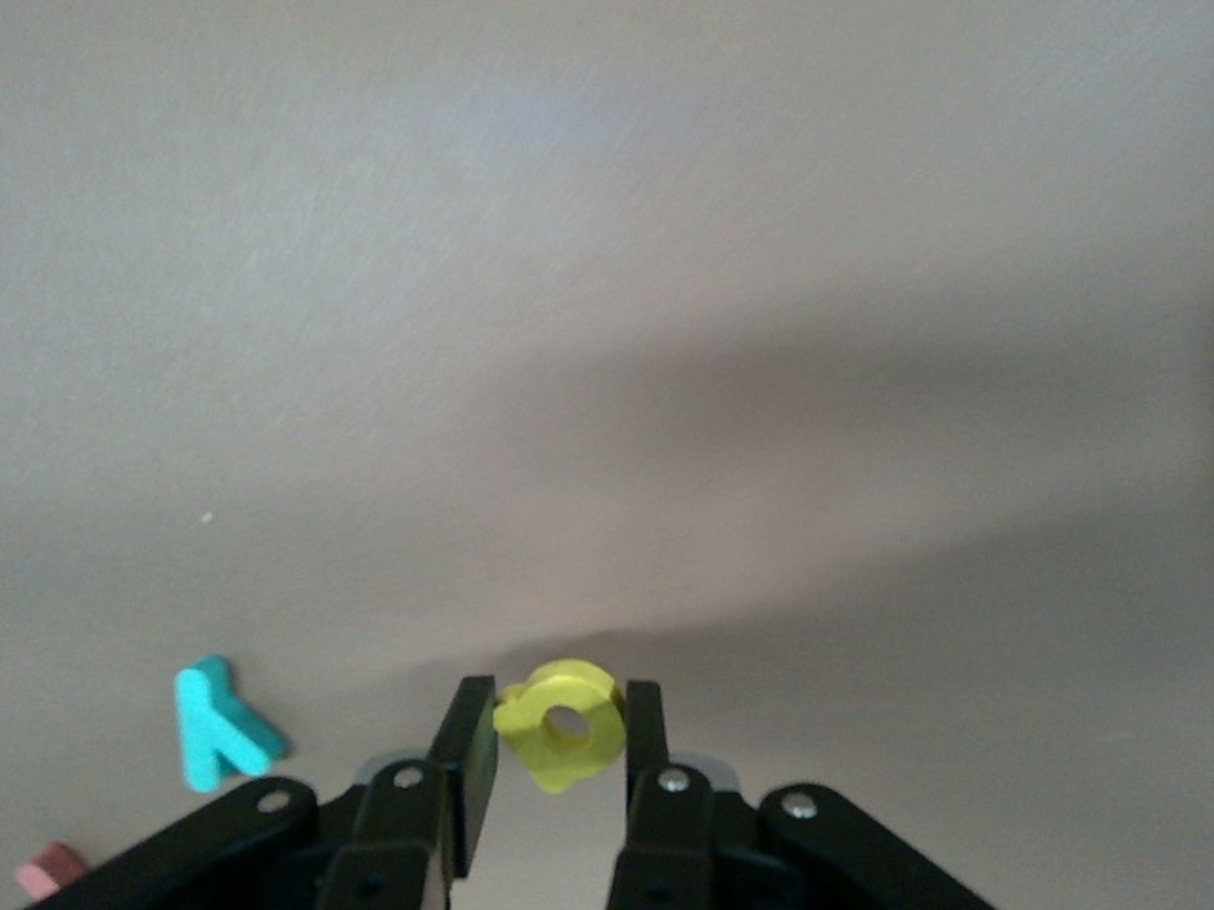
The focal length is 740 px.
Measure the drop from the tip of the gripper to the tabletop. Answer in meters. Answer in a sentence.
The tool tip's height over the tabletop is 0.019 meters.

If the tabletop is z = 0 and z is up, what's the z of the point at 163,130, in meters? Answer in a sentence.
Relative to the tabletop, the height of the point at 163,130 is 0.000 meters.

